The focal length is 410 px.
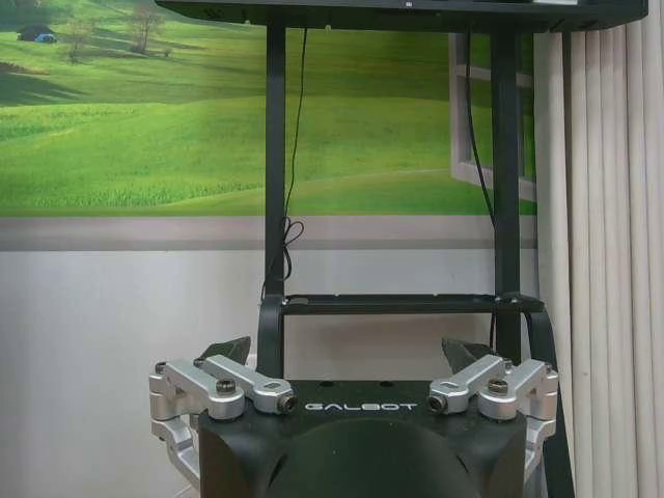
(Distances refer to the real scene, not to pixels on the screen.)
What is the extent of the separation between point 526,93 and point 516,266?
46.7 centimetres

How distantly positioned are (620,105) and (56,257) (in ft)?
4.577

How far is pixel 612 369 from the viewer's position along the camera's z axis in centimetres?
87.6

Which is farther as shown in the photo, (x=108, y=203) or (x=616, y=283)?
(x=108, y=203)

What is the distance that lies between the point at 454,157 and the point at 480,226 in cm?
19.0

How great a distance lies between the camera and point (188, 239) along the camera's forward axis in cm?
102.7

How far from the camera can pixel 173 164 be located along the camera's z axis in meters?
1.032

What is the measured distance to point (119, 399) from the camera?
3.330 feet

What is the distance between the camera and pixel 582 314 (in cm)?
88.9

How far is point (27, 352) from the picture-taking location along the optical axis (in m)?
1.015

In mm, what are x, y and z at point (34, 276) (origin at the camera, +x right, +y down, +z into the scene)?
(-736, 62, 1020)

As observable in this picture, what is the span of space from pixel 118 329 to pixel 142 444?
0.295m

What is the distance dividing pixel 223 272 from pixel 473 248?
637 mm

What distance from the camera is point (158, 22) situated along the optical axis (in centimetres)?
104.2

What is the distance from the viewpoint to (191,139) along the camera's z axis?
3.392 feet

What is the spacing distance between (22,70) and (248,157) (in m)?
0.621

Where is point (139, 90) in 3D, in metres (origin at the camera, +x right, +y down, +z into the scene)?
(-0.478, -0.414, 1.036)

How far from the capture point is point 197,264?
102.6 centimetres

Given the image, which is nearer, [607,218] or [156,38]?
[607,218]

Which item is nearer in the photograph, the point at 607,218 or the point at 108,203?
the point at 607,218

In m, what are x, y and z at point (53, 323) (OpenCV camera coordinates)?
(-0.687, 0.180, 1.018)
